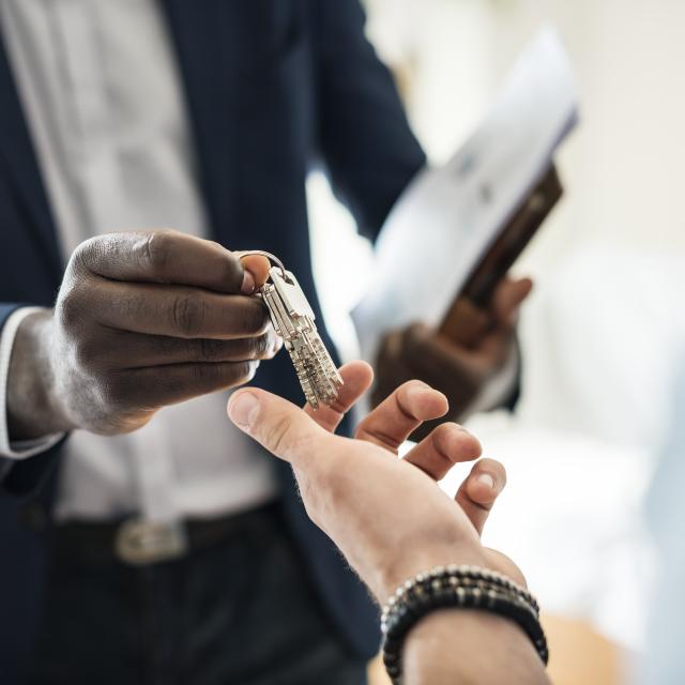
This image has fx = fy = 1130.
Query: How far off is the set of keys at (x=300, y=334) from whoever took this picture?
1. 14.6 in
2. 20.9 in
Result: 2
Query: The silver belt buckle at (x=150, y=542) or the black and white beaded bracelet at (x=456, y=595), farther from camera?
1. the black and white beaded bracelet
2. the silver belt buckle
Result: 2
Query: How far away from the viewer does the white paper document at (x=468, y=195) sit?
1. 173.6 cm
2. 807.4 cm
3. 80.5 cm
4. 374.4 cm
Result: 3
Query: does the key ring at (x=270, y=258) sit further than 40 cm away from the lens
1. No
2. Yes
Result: 2
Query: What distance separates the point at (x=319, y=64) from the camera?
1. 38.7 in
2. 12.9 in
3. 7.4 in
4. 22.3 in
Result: 1
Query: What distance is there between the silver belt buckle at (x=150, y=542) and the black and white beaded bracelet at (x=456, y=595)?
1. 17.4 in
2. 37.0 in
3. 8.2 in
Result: 1
